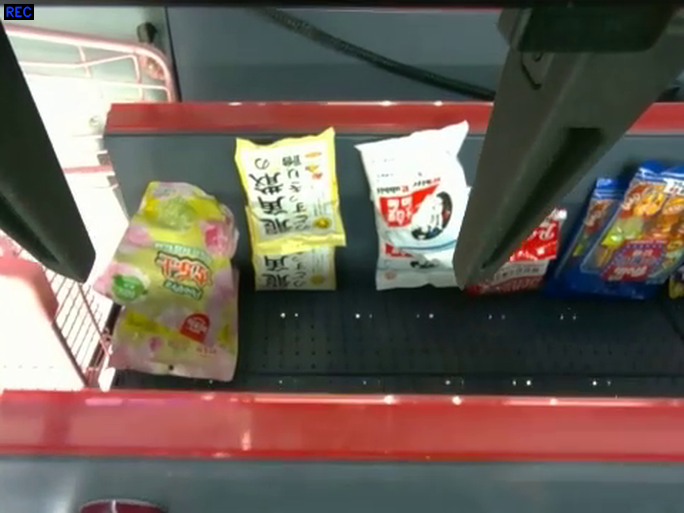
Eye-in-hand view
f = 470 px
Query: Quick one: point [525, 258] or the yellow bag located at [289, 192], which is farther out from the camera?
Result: Point [525, 258], by depth.
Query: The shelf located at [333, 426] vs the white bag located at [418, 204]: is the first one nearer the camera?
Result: Yes.
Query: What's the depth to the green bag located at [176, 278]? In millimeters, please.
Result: Maybe 550 millimeters.
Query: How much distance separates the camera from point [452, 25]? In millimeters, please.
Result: It's about 879 millimeters away.
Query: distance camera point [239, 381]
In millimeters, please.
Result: Maybe 650 millimeters.
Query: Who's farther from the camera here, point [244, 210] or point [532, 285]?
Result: That would be point [532, 285].
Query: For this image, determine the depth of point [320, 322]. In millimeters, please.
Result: Looks like 731 millimeters.
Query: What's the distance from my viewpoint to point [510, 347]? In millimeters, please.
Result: I'd say 734 millimeters.
